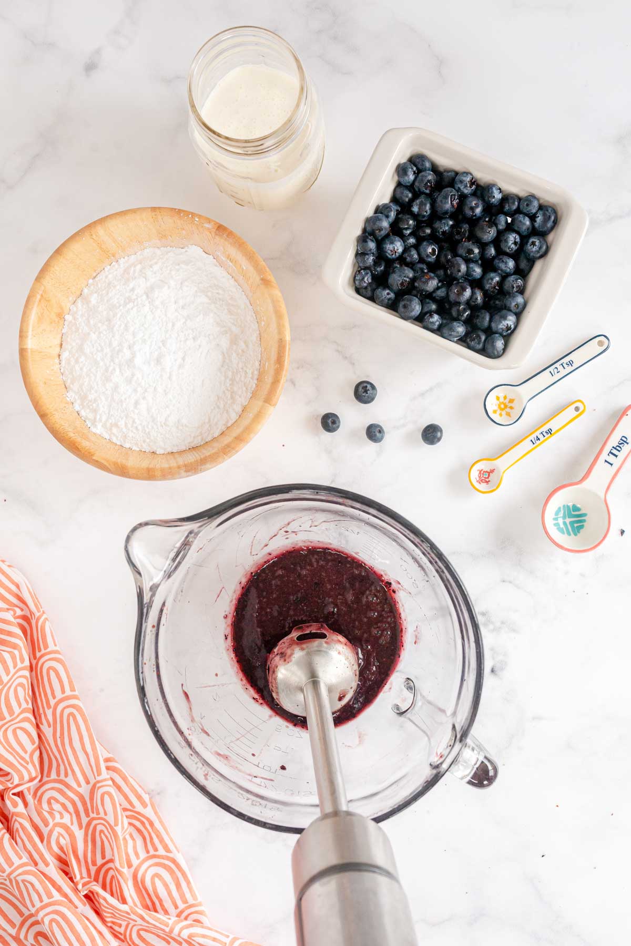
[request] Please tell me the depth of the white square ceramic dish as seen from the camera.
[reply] 0.587 m
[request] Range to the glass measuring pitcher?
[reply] 0.598 m
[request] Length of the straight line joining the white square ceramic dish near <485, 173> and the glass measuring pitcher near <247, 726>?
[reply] 0.355 m
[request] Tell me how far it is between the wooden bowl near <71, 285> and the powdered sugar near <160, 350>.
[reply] 0.066 m
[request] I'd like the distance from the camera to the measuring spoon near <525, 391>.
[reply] 0.643 m
